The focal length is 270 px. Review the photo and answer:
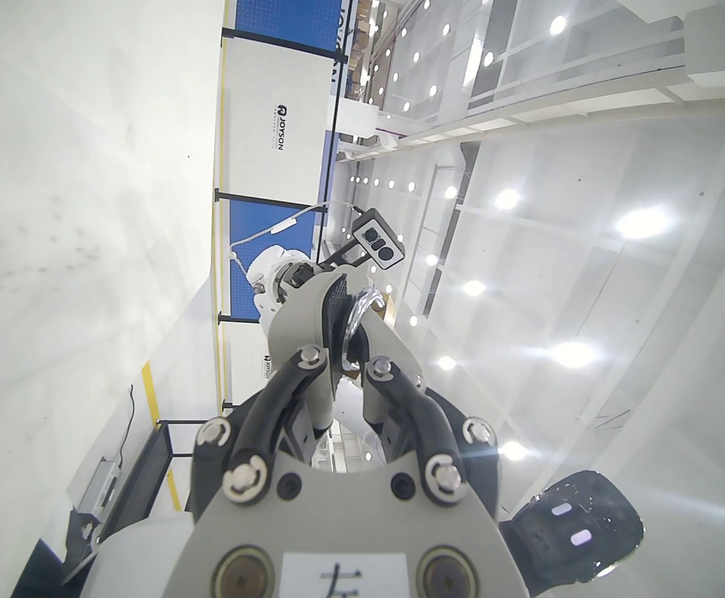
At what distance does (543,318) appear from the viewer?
3.749 meters

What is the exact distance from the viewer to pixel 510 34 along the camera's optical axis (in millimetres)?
3360

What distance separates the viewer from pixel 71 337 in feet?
0.732

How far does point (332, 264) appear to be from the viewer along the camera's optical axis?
1.177 ft

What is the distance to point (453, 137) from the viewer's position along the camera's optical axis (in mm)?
4614

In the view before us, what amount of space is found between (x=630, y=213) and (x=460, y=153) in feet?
8.780

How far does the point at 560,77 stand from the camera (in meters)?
3.013

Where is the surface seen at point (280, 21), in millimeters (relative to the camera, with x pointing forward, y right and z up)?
(2162, -615, 2384)

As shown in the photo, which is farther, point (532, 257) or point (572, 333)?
point (532, 257)

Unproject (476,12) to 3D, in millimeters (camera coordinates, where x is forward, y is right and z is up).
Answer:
(3601, 1812, 4187)

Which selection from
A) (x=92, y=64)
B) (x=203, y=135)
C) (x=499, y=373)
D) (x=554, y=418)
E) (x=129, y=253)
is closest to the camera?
(x=92, y=64)

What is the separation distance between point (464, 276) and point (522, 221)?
1.246 m

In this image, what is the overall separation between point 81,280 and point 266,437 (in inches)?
10.78

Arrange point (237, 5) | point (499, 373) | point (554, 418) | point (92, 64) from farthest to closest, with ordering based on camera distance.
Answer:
point (499, 373), point (554, 418), point (237, 5), point (92, 64)

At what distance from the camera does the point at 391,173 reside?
243.71 inches

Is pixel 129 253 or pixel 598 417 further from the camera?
pixel 598 417

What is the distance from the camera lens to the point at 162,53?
289mm

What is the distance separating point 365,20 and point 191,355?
6.452 metres

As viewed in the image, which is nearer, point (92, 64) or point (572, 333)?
point (92, 64)

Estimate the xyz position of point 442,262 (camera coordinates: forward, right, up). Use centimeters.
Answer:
(516.4, 172.4, 71.2)

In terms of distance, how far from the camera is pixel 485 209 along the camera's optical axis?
14.237ft

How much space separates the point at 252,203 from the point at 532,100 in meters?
3.660

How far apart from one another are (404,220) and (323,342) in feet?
20.278
